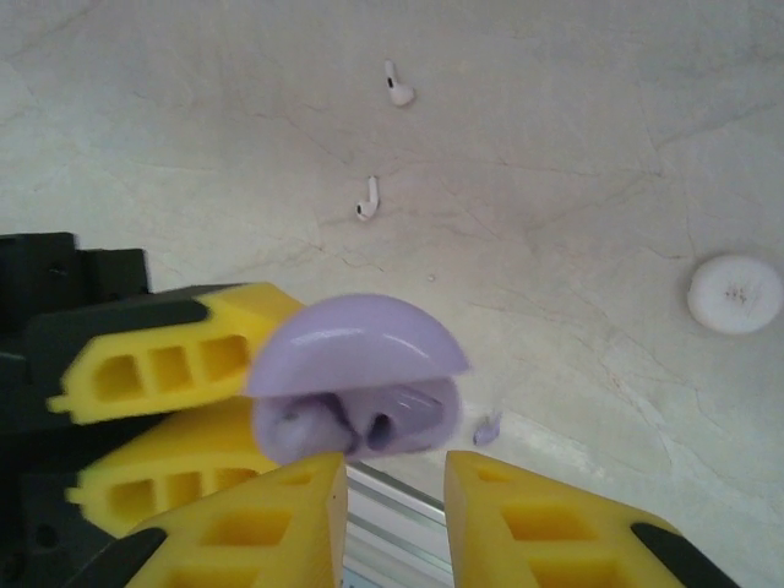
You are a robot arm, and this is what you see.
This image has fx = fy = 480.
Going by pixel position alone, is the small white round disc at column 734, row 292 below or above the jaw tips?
above
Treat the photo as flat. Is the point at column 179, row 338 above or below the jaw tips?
above
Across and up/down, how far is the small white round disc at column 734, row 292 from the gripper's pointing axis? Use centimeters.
right 20.4 centimeters; down 5.1 centimeters
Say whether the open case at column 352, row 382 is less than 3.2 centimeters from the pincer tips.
yes
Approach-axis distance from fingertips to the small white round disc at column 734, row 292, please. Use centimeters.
18.8 centimeters
